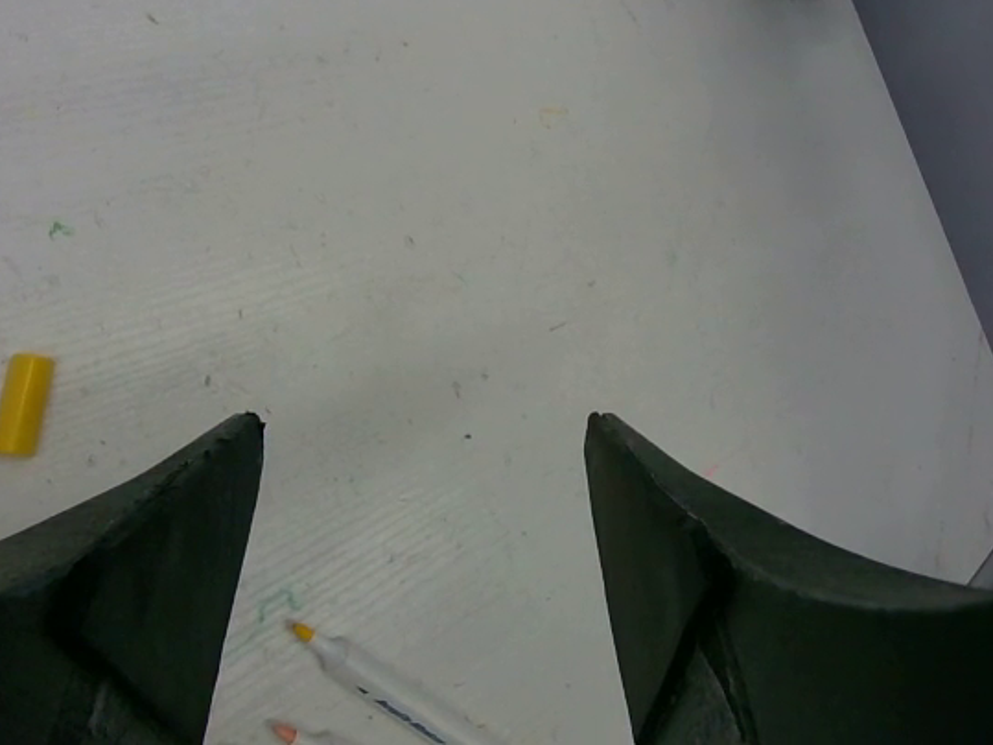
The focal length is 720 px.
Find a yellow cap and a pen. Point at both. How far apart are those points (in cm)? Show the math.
Yellow cap: at (30, 371), depth ≈ 21.8 cm
Pen: at (345, 662), depth ≈ 25.6 cm
Difference across the image ≈ 14.0 cm
Depth difference = 25.6 - 21.8 = 3.8 cm
Straight-line distance = sqrt(difference across the image^2 + depth difference^2) = sqrt(14.0^2 + 3.8^2) = 14.5 cm
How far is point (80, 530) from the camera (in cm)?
8.9
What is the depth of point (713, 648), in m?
0.08
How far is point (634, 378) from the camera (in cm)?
35.6
